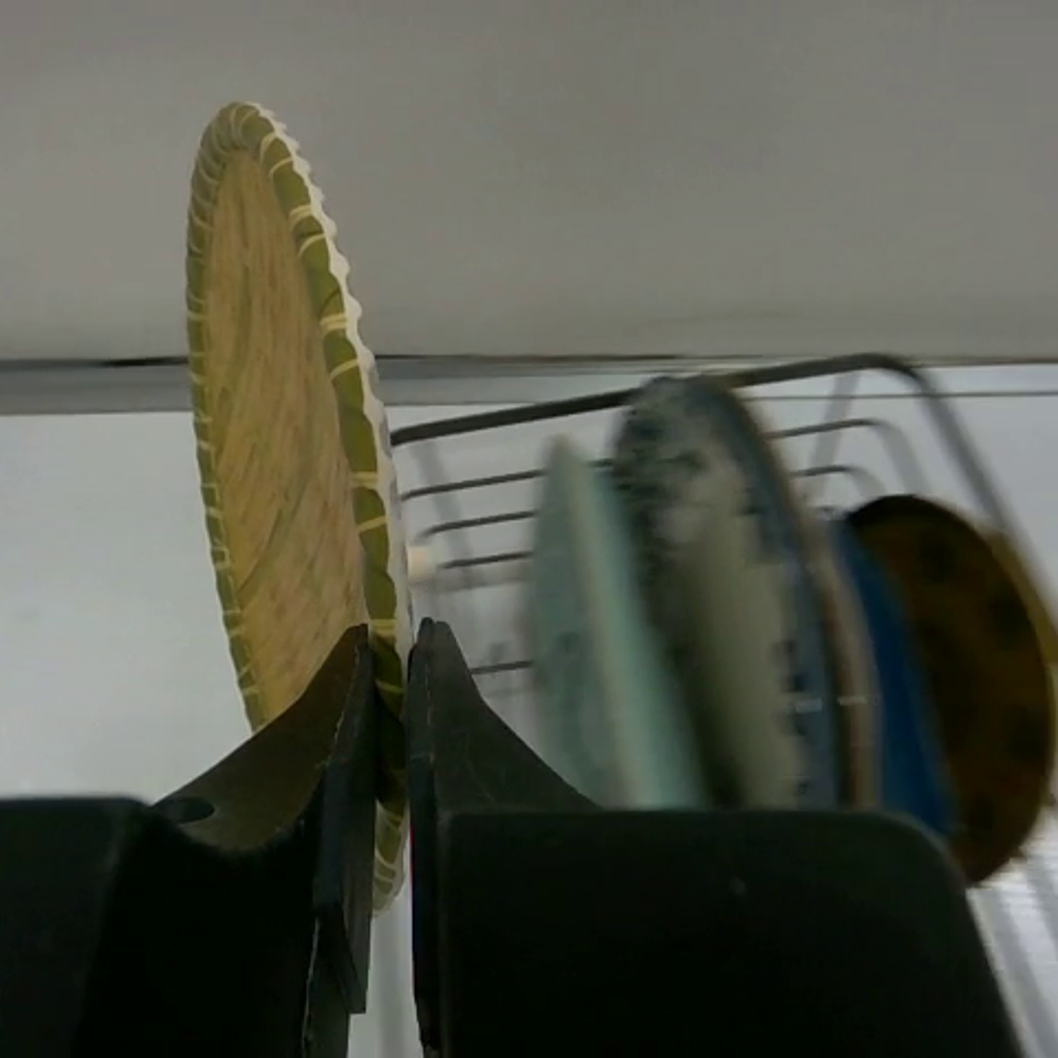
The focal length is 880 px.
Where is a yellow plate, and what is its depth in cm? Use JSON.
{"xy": [984, 640], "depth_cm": 29.6}
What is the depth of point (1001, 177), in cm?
43.8
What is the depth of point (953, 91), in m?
0.407
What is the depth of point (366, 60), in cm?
42.5
